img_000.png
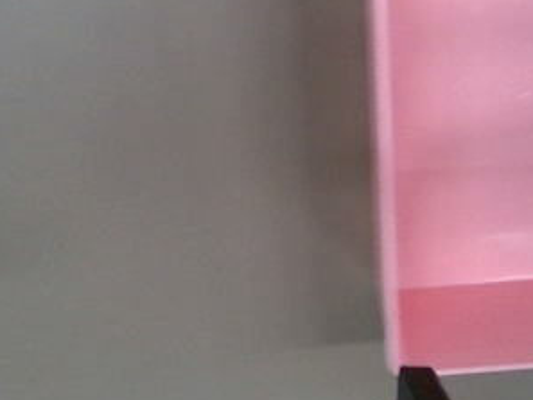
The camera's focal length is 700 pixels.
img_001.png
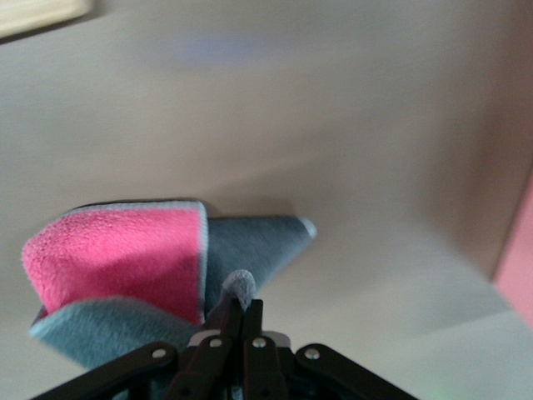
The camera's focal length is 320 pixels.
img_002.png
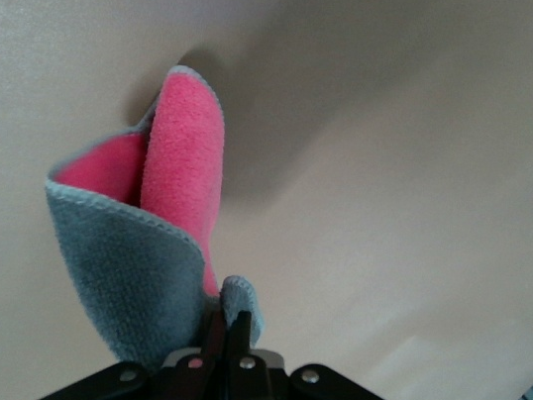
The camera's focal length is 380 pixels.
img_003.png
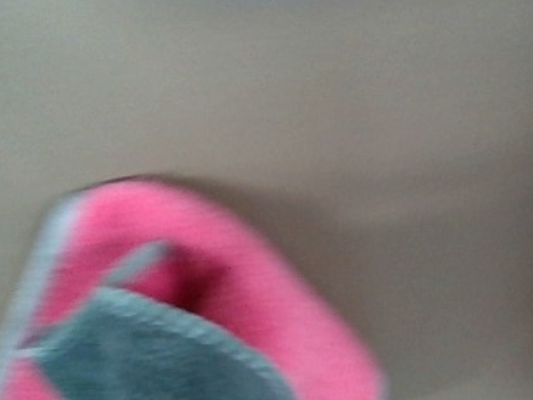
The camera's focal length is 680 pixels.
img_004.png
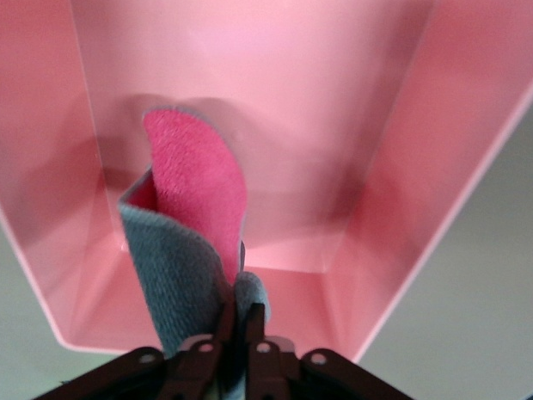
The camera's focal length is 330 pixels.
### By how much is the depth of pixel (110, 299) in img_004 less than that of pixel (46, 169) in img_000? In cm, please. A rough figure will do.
23 cm.

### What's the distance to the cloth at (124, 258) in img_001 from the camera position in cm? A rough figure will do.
19 cm.

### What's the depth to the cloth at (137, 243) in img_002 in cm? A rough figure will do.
13 cm.

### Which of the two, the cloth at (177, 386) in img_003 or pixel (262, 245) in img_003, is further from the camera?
Pixel (262, 245) in img_003.

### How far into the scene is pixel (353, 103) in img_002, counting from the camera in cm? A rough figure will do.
26 cm.

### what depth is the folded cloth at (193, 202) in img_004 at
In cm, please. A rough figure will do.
20 cm.

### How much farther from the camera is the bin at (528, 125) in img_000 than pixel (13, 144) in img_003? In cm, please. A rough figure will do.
32 cm.

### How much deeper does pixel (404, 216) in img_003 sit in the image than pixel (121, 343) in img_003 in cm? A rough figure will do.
6 cm.

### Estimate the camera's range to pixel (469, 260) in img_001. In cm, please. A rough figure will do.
28 cm.

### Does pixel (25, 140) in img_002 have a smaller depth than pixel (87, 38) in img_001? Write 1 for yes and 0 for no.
0

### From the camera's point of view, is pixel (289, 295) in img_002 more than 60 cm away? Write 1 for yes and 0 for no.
0

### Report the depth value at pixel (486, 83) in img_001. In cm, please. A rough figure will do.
20 cm.

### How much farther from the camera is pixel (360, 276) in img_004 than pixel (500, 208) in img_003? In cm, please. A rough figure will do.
5 cm.

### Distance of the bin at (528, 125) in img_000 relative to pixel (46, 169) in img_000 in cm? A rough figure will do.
37 cm.

